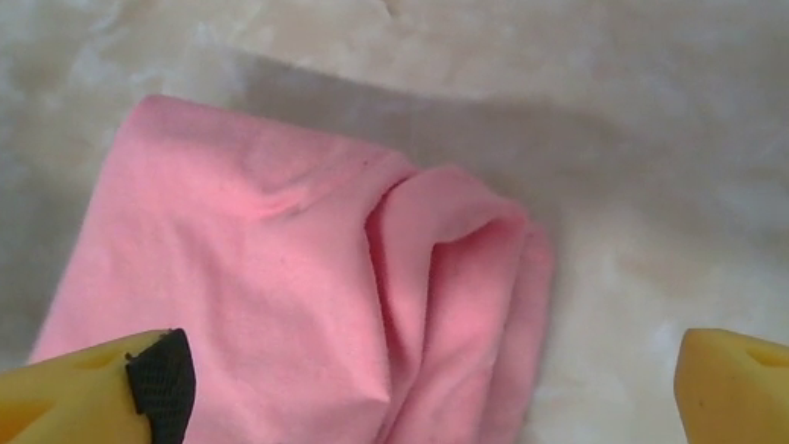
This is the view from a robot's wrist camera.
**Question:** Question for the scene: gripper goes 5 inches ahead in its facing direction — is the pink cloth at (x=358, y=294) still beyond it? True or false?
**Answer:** False

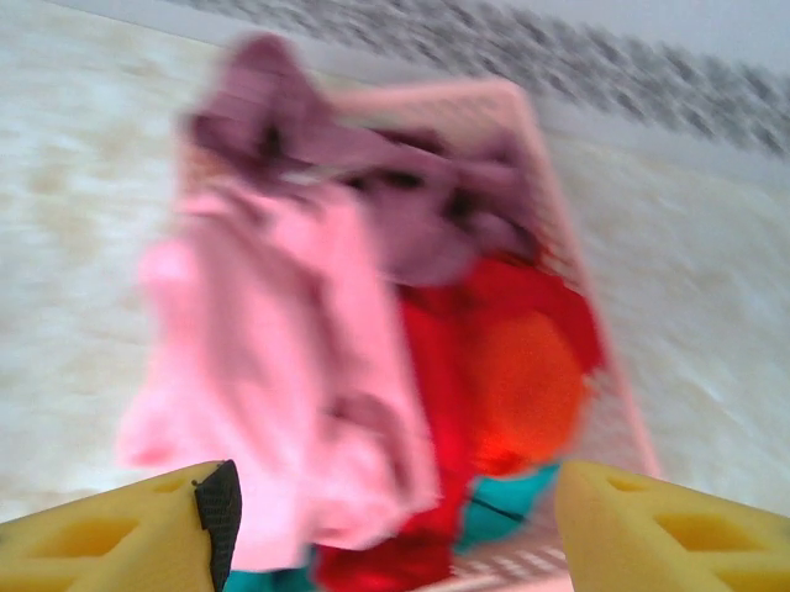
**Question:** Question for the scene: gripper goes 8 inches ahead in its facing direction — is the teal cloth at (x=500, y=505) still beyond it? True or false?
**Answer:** False

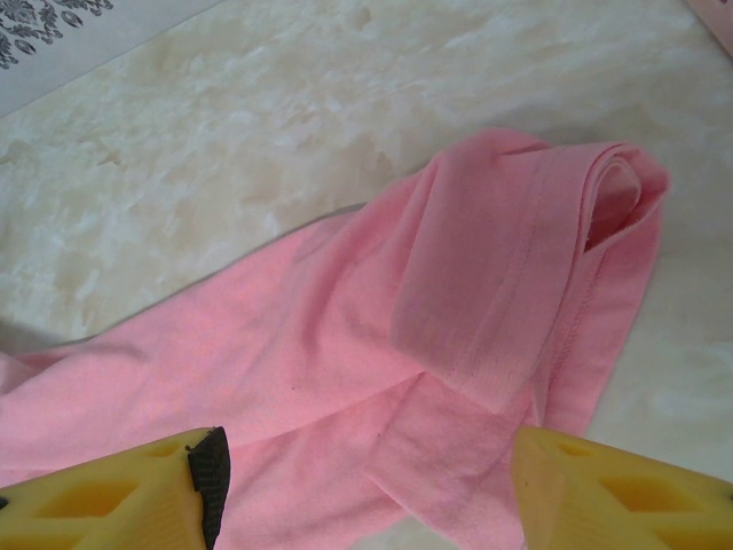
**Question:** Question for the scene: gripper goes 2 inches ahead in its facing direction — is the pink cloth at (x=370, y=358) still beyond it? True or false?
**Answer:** True

